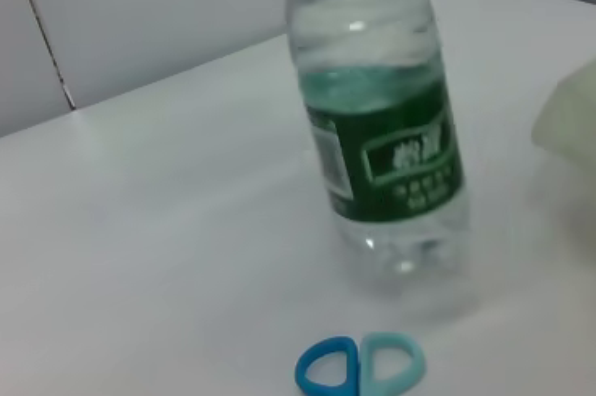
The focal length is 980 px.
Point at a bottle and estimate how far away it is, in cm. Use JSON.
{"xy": [360, 16], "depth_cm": 38.1}
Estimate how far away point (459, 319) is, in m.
0.43
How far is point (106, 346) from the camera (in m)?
0.48
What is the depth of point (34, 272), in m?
0.57
